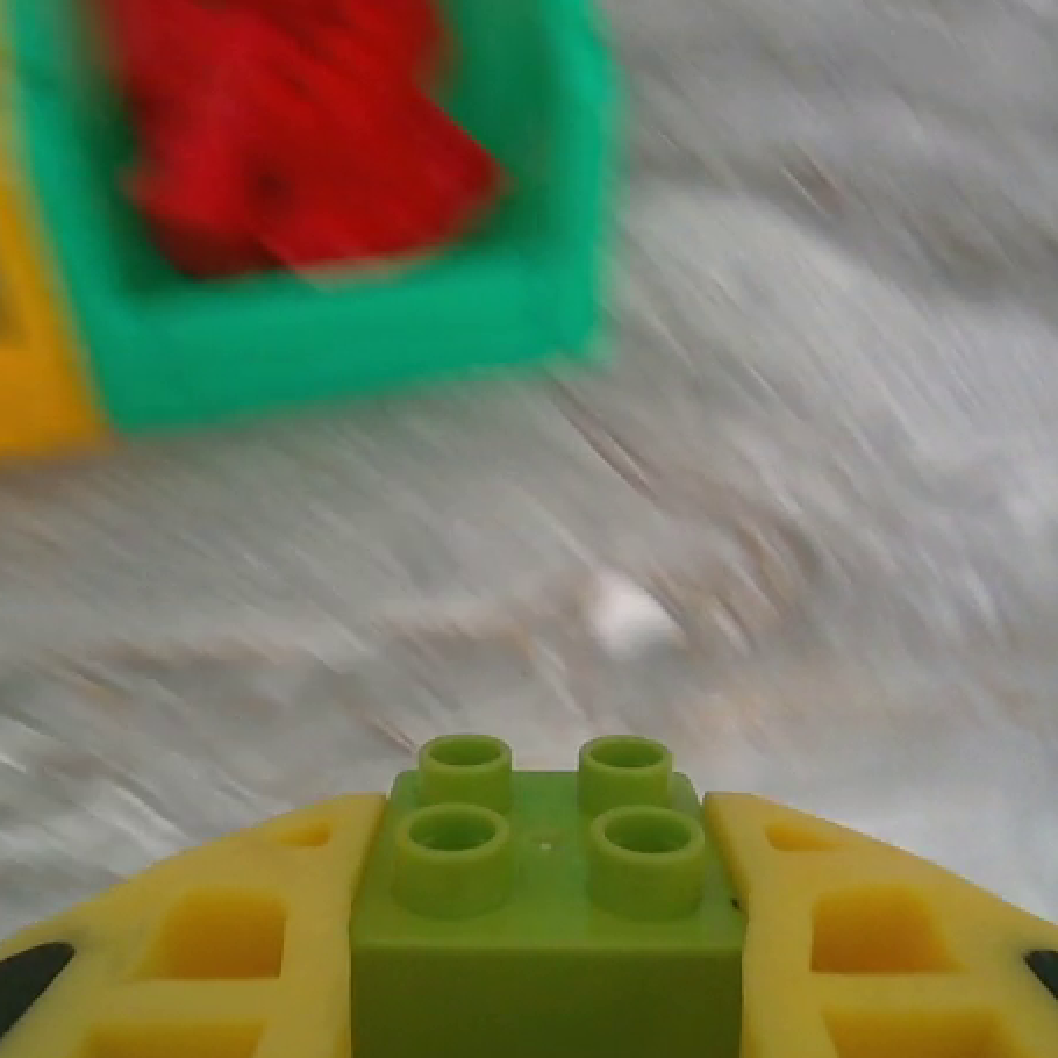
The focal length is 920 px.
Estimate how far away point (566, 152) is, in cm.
20.1
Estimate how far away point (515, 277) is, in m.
0.22
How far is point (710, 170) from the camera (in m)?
0.28
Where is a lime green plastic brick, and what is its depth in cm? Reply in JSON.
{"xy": [547, 919], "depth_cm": 6.9}
